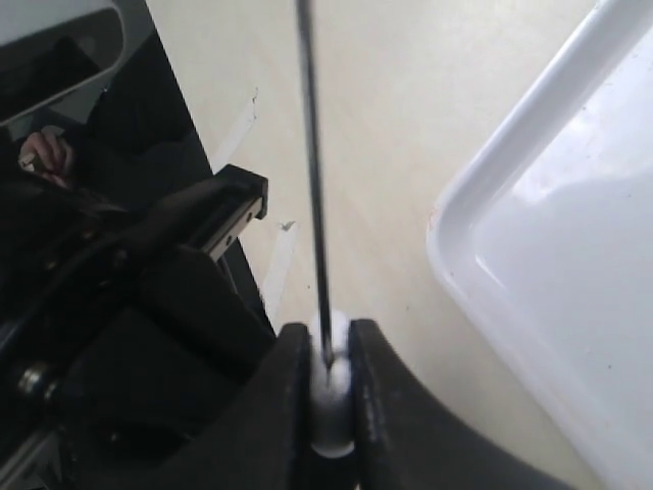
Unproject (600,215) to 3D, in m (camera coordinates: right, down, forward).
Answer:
(0.102, -0.003, 0.188)

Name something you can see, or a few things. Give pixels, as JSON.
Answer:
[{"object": "skewer", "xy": [311, 183]}]

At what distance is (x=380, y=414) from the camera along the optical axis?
3.04 inches

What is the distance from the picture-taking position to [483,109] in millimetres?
231

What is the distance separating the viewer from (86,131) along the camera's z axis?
3.214ft

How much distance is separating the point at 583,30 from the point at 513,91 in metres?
0.036

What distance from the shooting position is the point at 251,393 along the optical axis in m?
0.085

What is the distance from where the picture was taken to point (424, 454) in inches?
2.58

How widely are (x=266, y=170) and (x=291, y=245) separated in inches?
2.44

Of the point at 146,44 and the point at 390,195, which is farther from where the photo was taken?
the point at 146,44

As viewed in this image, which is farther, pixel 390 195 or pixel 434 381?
pixel 390 195

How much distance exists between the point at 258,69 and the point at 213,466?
34.3 cm

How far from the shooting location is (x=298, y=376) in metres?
0.091

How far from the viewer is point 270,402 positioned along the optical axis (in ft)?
0.269

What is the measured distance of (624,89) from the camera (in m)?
0.187

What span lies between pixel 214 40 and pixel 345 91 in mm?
182

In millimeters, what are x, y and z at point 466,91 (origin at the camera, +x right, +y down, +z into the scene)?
(67, -63, 239)

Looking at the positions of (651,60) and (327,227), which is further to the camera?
(327,227)
